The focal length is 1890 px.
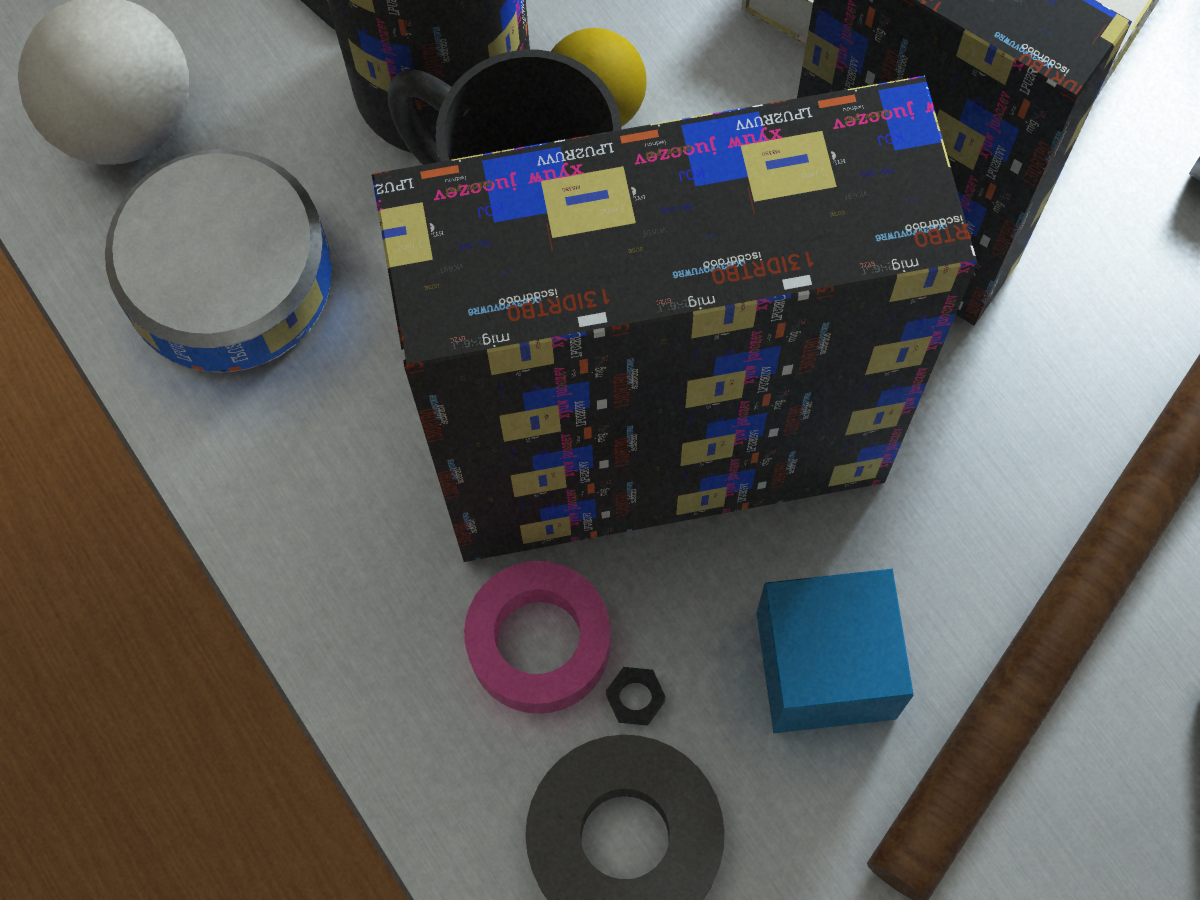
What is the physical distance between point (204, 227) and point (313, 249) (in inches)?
1.72

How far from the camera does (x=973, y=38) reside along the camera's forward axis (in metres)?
0.592

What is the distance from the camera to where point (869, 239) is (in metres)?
0.544

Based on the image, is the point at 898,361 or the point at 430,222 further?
the point at 898,361

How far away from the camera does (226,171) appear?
74.5cm

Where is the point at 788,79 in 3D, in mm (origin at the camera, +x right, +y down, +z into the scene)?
(79, -156, 795)

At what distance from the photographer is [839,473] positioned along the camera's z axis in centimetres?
71.2

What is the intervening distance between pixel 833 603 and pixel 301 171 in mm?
289

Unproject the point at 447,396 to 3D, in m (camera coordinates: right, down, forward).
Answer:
(-0.045, -0.016, 0.560)

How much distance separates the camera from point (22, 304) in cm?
160.0

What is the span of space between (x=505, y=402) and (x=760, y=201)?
0.323 feet

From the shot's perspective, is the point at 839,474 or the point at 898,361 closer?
the point at 898,361

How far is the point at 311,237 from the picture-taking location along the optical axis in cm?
73.6

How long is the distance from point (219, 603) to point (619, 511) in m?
0.873

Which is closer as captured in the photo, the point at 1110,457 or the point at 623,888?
the point at 623,888

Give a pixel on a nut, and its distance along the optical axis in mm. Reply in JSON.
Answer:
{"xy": [640, 678], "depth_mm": 704}

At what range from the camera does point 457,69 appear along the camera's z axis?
72.3cm

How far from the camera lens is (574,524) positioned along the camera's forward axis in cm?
70.9

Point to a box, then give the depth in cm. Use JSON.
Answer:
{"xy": [675, 312], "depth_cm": 53.7}
